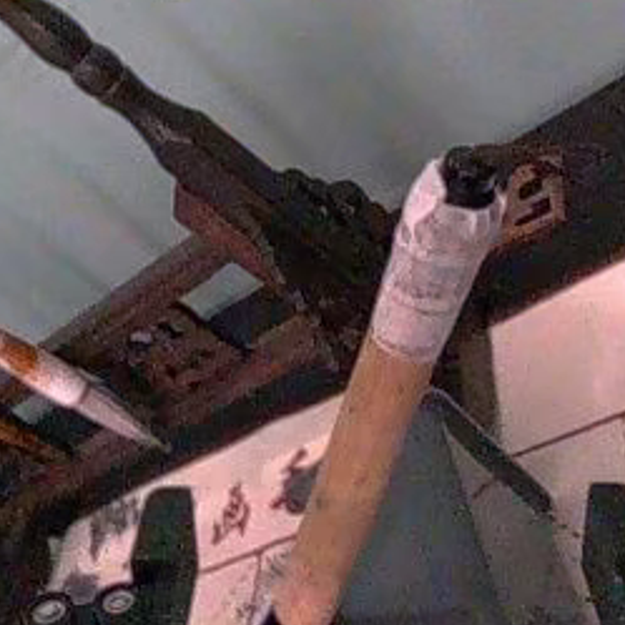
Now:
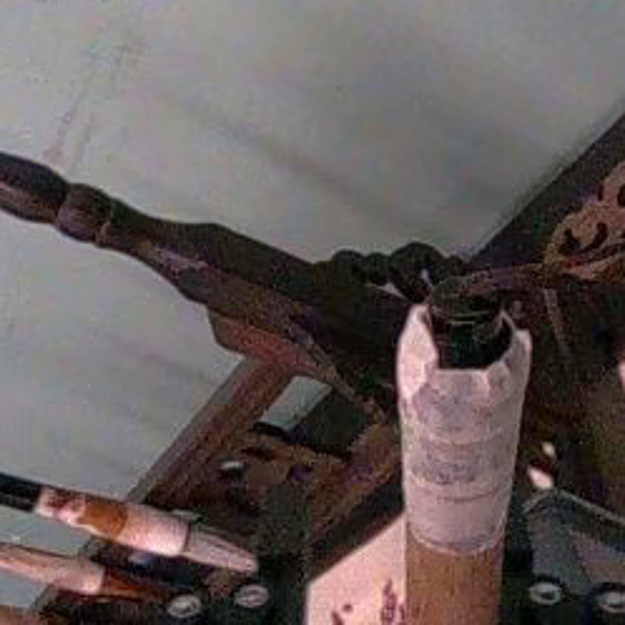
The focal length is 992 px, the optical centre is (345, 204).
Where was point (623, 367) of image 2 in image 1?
[493, 330]
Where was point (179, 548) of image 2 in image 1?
[76, 400]
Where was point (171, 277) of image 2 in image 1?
[155, 146]
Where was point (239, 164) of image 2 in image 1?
[193, 84]
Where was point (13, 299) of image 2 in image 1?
out of view
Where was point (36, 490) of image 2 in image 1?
out of view
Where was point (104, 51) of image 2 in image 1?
out of view
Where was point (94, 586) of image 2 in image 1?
out of view
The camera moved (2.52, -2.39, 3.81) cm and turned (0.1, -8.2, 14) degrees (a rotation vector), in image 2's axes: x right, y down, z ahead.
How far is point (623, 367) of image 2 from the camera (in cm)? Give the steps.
Same point in image 1: (493, 330)
Lens distortion: small
Corrected for the turn = (493, 330) rotated by (-0.1, 8.2, -14) degrees = (669, 278)
Disparity in y = 278 - 367 = -89 px
Pixels from centre = 278 - 204 = 74 px
Depth = (focal length * move down - pixels from centre * move ahead) / disparity = (992 * (-2.39) - 74 * 3.81) / (-89) = (-2370.88 - 281.94) / (-89) = -2652.82 / (-89) = 29.8 cm
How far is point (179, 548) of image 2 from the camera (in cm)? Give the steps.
Same point in image 1: (76, 400)
Lens distortion: small
Corrected for the turn = (76, 400) rotated by (-0.1, 8.2, -14) degrees = (276, 438)
Disparity in y = 438 - 548 = -110 px
Pixels from centre = 438 - 204 = 234 px
Depth = (focal length * move down - pixels from centre * move ahead) / disparity = (992 * (-2.39) - 234 * 3.81) / (-110) = (-2370.88 - 891.54) / (-110) = -3262.42 / (-110) = 29.7 cm
